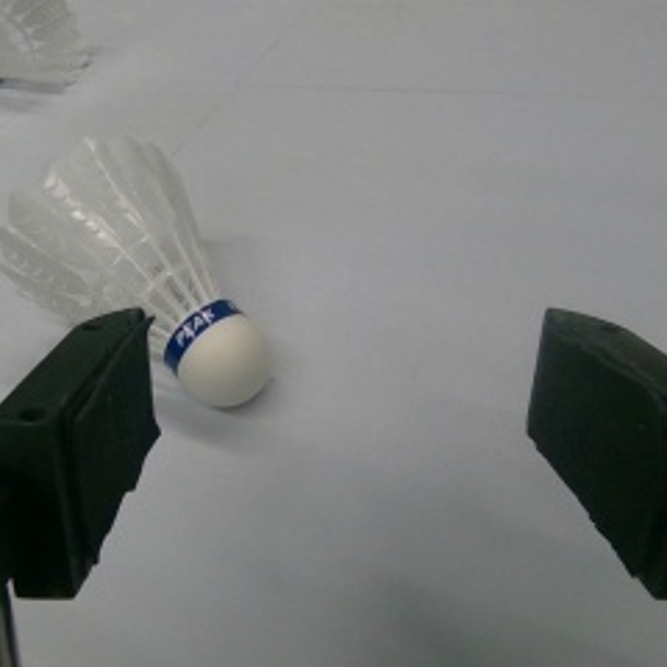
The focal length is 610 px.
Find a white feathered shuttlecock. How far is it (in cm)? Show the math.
Location: (101, 243)
Edge pixels: (50, 168), (227, 404)
Size in pixels = √((227 - 50)² + (404 - 168)²) = 295 px
Physical size ≈ 8.3 cm
Distance = focal length × physical size / size in pixels = 610 × 8.3 / 295 = 17.2 cm
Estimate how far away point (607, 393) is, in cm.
7.9
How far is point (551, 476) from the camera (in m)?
0.143
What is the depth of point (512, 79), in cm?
27.3
